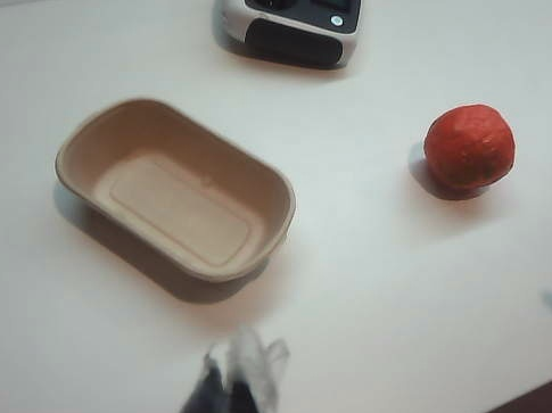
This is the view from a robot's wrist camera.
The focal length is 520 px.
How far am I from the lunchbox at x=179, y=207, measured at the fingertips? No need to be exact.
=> Approximately 353mm
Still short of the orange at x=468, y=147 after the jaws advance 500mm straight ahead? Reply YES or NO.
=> NO
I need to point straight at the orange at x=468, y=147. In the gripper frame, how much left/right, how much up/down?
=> 168mm to the right, 104mm down
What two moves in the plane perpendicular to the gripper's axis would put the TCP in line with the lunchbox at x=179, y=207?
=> 74mm to the left, 153mm down
